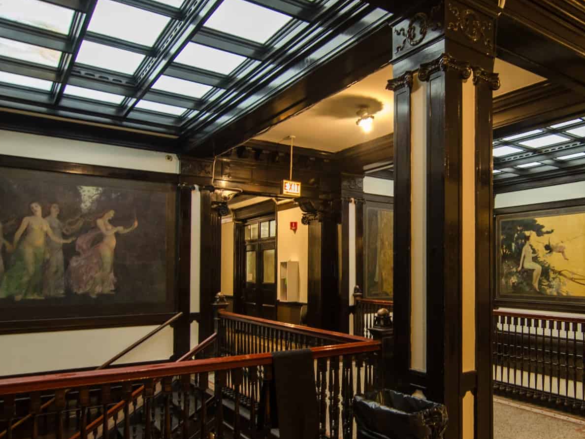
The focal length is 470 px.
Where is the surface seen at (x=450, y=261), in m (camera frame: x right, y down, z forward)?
(0.90, 0.24, 2.56)

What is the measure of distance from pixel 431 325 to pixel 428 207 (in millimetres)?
692

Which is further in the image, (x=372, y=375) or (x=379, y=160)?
(x=379, y=160)

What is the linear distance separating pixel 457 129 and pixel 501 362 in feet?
12.9

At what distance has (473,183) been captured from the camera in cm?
272

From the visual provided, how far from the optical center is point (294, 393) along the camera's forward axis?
2.70 metres

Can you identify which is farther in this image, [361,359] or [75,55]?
[75,55]

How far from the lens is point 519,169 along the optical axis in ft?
26.7

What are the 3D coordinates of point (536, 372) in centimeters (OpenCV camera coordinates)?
(273, 171, 481)

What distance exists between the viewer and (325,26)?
371 cm

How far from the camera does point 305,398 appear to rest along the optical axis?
8.95 feet

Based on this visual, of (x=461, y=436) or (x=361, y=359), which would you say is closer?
(x=461, y=436)

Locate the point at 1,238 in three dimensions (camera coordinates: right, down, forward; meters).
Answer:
(-3.24, 0.25, 5.86)

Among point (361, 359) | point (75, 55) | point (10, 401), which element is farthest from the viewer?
point (75, 55)

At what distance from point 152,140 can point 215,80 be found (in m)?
2.18

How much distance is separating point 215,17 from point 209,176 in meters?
3.42

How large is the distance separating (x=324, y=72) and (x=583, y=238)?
6.20m

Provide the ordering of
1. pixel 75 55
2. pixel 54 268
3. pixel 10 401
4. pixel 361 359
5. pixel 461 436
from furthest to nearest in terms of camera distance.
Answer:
pixel 54 268 → pixel 75 55 → pixel 361 359 → pixel 461 436 → pixel 10 401

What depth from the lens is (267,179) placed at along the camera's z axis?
24.4 ft

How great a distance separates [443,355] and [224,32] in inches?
119

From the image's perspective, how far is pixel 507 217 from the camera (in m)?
8.97

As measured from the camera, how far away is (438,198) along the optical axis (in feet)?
8.58

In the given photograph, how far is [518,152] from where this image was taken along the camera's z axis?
7049 mm
